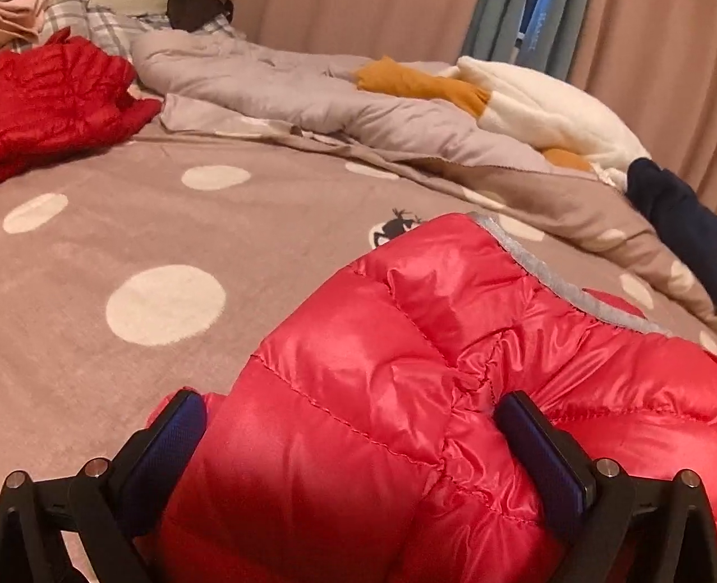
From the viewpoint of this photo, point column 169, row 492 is 7.4 cm away.
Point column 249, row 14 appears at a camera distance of 106.5 cm.
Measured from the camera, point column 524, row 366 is 12.5 cm away.
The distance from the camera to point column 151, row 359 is 14.3 cm.
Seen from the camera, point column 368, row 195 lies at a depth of 34.5 cm.
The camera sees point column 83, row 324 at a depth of 14.2 cm.
